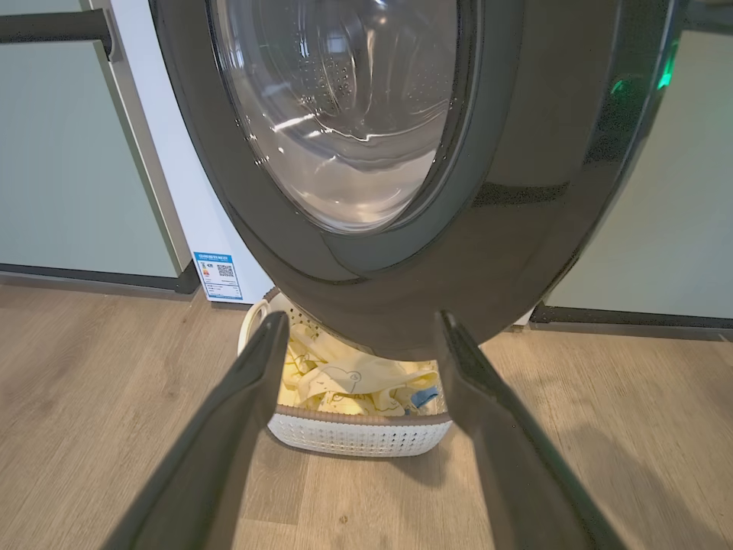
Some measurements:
Check if point (650,369) is closer to camera than point (603,433).
1) Yes
2) No
-> 2
Check if point (4,301) is closer to camera than point (715,80).
1) Yes
2) No
-> 2
Check if point (714,128) is closer to camera than point (99,236).
1) Yes
2) No
-> 1
depth from camera for point (385,434)
1) 0.183 meters
2) 0.451 meters
3) 0.708 meters
4) 0.288 meters
-> 2
Straight-line distance, point (715,80) to point (385,434)?
1) 0.552 meters
2) 0.342 meters
-> 1
How long would a straight line from point (4,301) to point (714,128) be?
1) 1.231 meters
2) 2.608 meters
-> 1
Estimate the distance that separates point (603,433) and point (650,369).
1) 0.188 meters
2) 0.317 meters
3) 0.112 meters
-> 1
